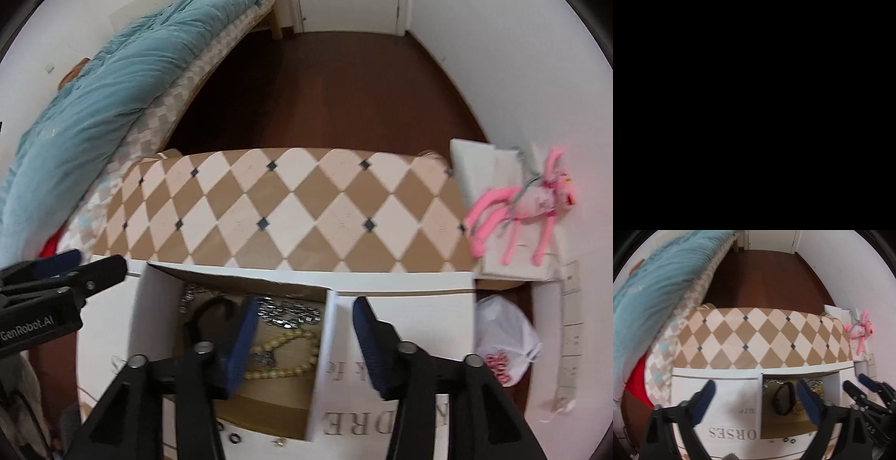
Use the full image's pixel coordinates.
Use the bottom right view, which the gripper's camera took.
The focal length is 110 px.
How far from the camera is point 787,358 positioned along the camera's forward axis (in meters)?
0.260

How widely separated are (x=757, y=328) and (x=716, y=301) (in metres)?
0.785

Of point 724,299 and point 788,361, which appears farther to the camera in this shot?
point 724,299

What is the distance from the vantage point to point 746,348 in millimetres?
265

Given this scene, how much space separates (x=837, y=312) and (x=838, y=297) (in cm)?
34.8

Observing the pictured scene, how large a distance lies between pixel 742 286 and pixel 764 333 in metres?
0.900

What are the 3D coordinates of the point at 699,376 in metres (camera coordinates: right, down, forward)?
(-0.137, 0.065, 0.237)

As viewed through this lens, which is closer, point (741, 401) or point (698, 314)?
point (741, 401)

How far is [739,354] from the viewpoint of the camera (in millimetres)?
259

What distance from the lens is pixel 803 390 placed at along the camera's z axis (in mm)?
94

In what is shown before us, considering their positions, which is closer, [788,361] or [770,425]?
[770,425]

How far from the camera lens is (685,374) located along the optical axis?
9.30 inches

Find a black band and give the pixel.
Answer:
(783, 399)

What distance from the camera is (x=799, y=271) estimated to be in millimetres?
1126

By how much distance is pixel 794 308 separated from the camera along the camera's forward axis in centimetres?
88.9

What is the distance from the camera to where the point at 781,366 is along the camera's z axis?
254 millimetres

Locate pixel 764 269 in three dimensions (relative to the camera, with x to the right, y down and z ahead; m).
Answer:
(0.111, -0.988, 1.068)

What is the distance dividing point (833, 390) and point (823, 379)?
47 mm
